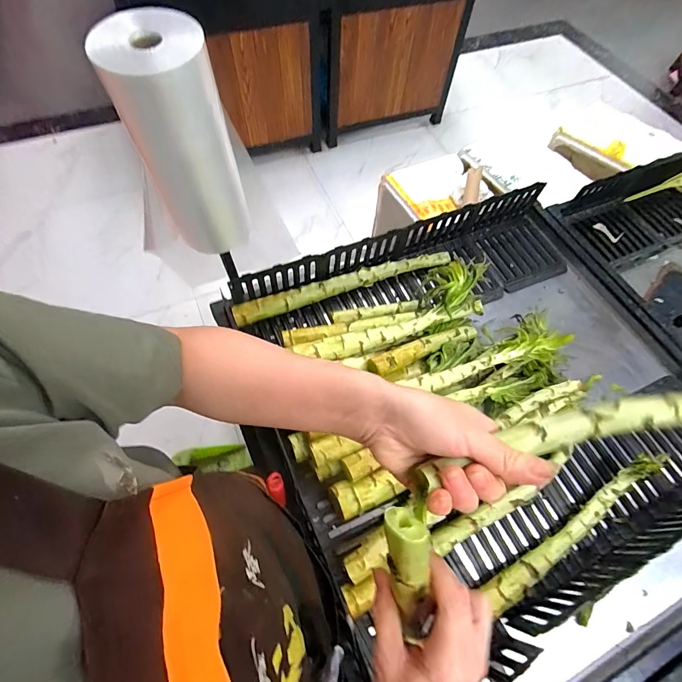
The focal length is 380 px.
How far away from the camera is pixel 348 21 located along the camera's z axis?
1767 millimetres

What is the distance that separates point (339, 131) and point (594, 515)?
2201mm

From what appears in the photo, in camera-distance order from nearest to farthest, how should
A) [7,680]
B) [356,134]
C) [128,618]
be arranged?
[7,680] → [128,618] → [356,134]

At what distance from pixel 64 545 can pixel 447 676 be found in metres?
0.256

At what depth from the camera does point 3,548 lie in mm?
150

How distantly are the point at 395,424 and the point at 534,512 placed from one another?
0.493 m

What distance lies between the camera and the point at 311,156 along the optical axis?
7.411 ft

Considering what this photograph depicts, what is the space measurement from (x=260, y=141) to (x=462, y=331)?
1909mm

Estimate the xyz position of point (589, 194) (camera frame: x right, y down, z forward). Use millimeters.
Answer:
(586, -345, 887)

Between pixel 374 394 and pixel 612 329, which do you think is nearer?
pixel 374 394

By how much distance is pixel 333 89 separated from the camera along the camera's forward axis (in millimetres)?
2012

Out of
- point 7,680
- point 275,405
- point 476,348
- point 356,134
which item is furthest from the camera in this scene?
point 356,134

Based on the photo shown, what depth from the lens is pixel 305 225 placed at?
79.41 inches

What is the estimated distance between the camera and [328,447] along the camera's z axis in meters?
0.572

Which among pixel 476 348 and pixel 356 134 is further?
pixel 356 134

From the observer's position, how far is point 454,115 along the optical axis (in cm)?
238.6

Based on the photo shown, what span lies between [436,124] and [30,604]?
108.19 inches

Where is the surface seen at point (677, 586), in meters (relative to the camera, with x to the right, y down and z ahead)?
(0.515, 0.375, 0.575)

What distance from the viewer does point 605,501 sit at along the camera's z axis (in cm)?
58.7

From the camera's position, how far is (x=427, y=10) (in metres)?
1.807

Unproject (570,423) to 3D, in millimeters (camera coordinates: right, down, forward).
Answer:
(172, 62, 282)

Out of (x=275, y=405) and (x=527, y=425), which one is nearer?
(x=527, y=425)

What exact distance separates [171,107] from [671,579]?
939mm
